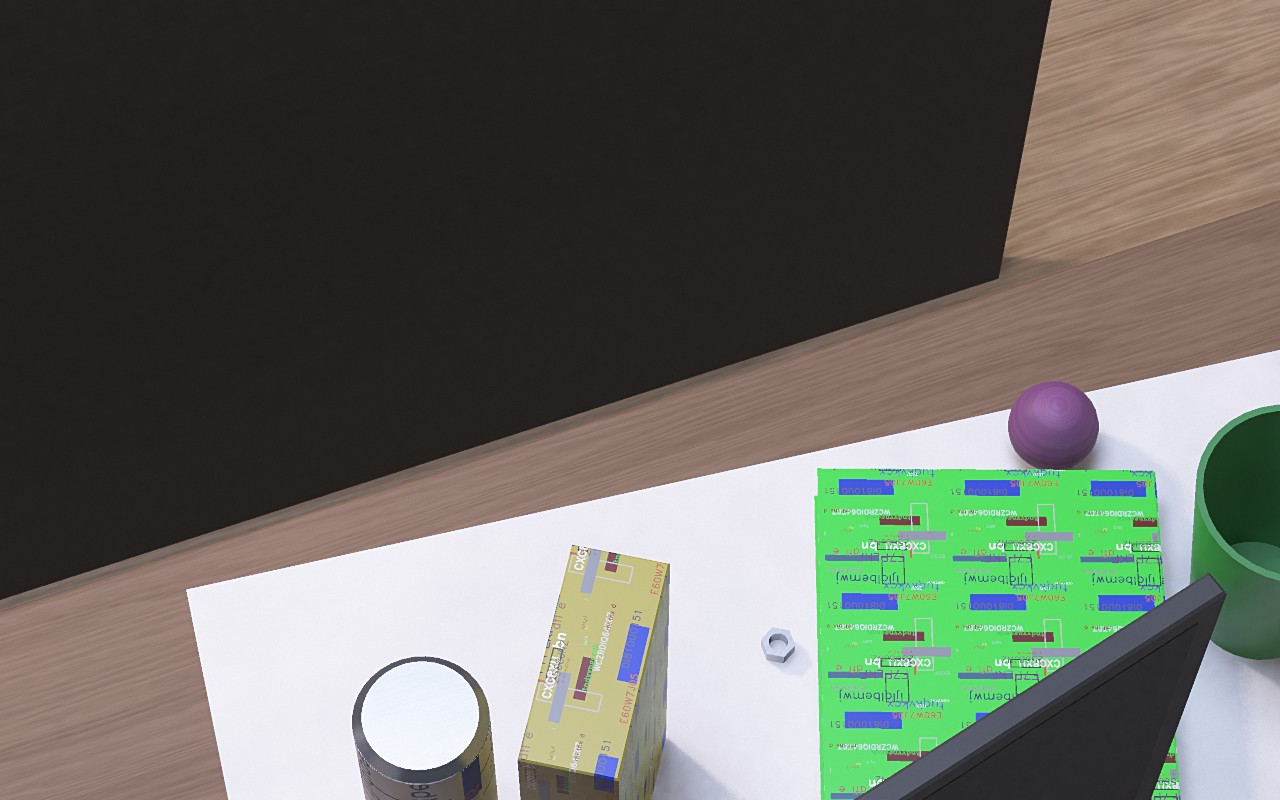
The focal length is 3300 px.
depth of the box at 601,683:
1.2 meters.
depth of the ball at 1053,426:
1.4 meters.
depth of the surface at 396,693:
1.3 meters.
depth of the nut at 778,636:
1.4 meters.
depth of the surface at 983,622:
1.4 meters.
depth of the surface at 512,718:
1.4 meters.
